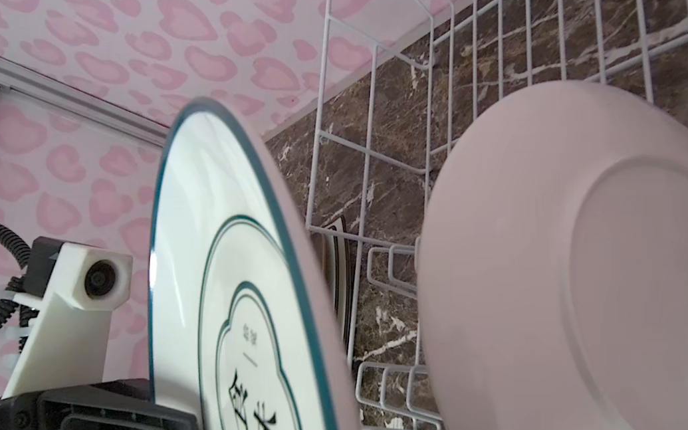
point (220,312) depth (m):
0.170
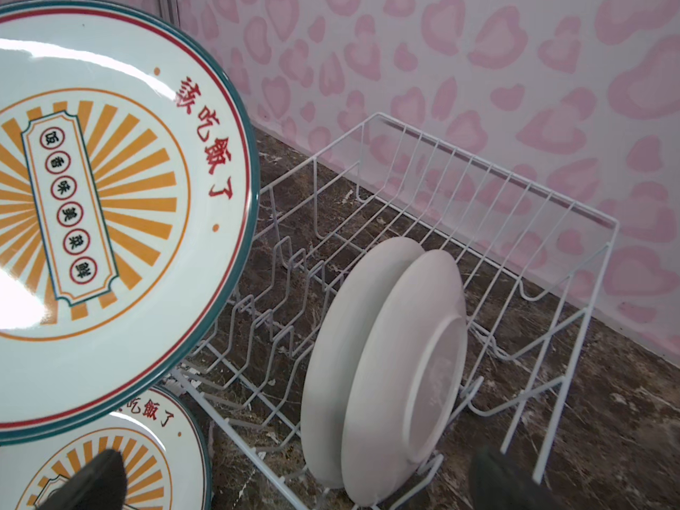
point (327,473) depth (m):
0.246
